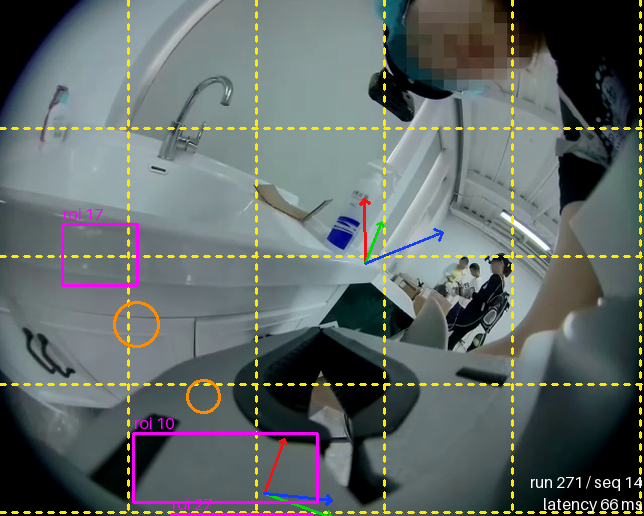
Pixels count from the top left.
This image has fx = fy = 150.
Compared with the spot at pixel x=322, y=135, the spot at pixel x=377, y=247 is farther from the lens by 136 centimetres.
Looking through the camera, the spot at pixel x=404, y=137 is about 110 centimetres away.
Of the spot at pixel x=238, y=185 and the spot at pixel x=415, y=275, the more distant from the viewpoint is the spot at pixel x=415, y=275.
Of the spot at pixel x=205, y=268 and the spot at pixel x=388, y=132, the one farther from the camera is the spot at pixel x=388, y=132.
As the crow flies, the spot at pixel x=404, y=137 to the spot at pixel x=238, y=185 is 151 centimetres.
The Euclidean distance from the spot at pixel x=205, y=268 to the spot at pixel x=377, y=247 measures 220 centimetres.
